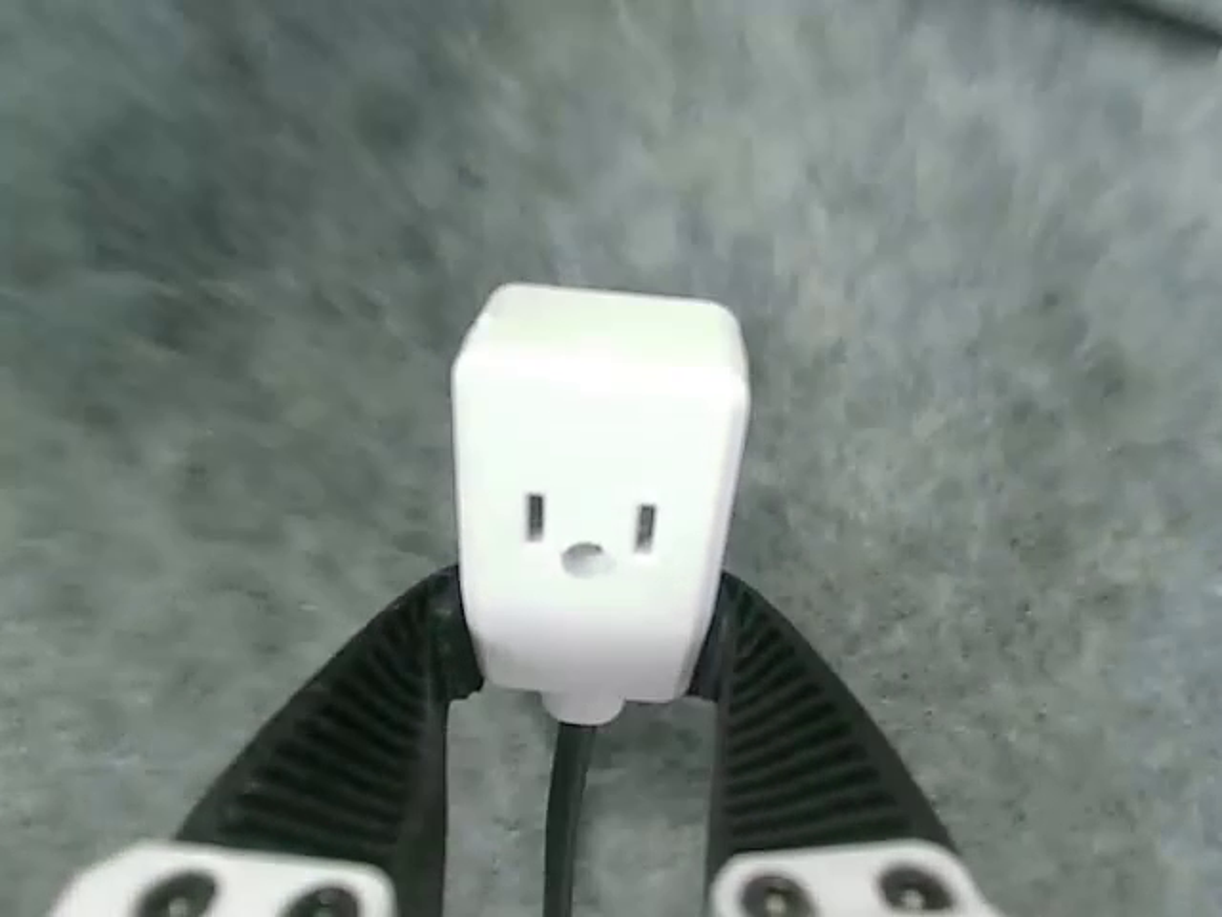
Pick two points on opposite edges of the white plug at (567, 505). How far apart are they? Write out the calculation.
True span ≈ 3.2 cm
Endpoints: (457, 495), (728, 520)
Apparent span = √((728 - 457)² + (520 - 495)²) = 272 px
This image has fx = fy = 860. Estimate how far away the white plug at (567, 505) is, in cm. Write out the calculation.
Distance from the camera = focal length · true span / apparent span = 860 · 3.2 / 272 = 10.1 cm
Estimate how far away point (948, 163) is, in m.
0.132
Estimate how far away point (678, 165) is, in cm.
12.8
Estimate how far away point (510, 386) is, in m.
0.092
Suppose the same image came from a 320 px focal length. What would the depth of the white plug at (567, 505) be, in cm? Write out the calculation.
Distance from the camera = focal length · true span / apparent span = 320 · 3.2 / 272 = 3.8 cm
